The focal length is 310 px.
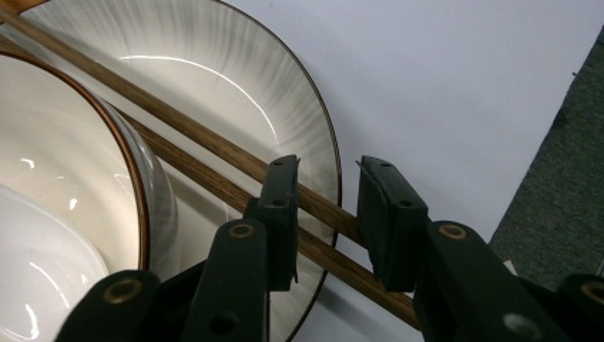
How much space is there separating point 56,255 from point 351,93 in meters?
0.143

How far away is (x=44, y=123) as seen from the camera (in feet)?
0.369

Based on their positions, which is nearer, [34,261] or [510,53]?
[34,261]

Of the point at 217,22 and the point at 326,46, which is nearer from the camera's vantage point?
the point at 217,22

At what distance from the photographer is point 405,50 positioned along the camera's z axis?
0.162 metres

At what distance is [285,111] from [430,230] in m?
0.083

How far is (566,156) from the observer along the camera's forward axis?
0.745 meters

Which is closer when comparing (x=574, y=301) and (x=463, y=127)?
(x=574, y=301)

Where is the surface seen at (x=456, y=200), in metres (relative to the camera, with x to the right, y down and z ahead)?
(0.075, 0.014, 0.148)

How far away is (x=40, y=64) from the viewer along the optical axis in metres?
0.083

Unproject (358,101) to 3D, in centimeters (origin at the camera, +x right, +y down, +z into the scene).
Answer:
(2.9, -3.5, 15.7)

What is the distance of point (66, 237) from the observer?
11.3 cm

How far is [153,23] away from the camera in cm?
14.3

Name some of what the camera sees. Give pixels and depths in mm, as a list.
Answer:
- bowl (64, 177): 128 mm
- plate (285, 91): 132 mm

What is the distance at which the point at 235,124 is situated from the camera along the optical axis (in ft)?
0.469

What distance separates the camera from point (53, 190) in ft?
0.420

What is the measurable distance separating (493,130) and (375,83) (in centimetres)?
6.3

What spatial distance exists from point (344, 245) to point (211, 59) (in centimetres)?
10.5
